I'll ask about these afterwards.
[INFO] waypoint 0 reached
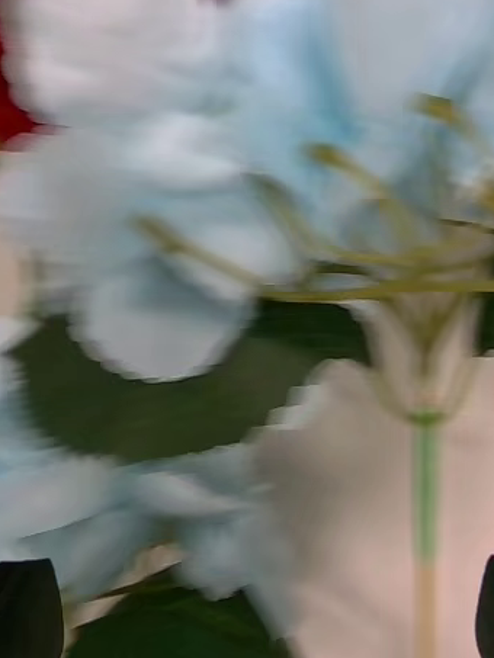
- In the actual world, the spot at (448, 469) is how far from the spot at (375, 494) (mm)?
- 25 millimeters.
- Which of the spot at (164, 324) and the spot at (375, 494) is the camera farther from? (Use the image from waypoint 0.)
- The spot at (375, 494).
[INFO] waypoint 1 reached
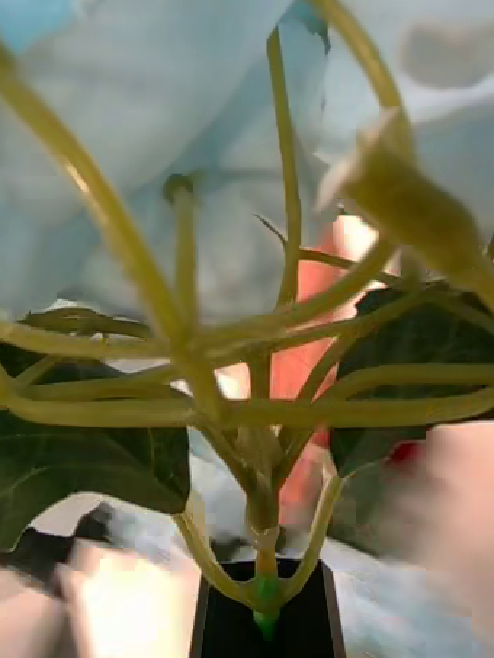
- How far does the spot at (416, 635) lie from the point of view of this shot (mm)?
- 300 millimeters.
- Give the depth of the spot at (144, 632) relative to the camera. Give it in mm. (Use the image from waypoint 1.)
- 651 millimeters.
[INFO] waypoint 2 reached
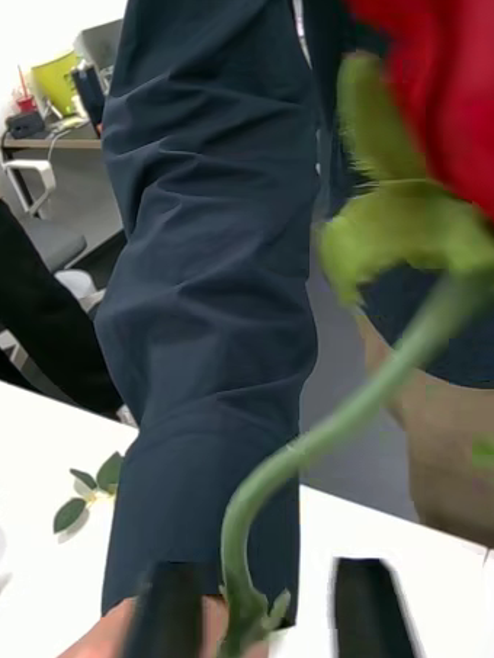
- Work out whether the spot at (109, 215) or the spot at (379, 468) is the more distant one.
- The spot at (109, 215).
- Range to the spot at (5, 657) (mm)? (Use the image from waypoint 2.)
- 527 millimeters.
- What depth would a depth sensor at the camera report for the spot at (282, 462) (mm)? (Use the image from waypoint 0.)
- 200 millimeters.
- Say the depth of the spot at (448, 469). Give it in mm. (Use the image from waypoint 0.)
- 176 millimeters.
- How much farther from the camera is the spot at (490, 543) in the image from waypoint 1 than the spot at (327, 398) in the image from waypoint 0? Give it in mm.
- 150 millimeters.
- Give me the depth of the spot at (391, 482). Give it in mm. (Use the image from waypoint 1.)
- 417 millimeters.
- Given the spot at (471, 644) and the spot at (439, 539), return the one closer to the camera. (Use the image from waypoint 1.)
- The spot at (471, 644).
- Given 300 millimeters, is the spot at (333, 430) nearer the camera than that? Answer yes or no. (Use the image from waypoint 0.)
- Yes.
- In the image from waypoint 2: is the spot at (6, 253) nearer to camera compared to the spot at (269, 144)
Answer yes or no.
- No.
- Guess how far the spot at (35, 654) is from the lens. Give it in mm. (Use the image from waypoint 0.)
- 98 millimeters.
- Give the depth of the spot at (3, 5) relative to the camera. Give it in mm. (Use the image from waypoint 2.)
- 2139 millimeters.
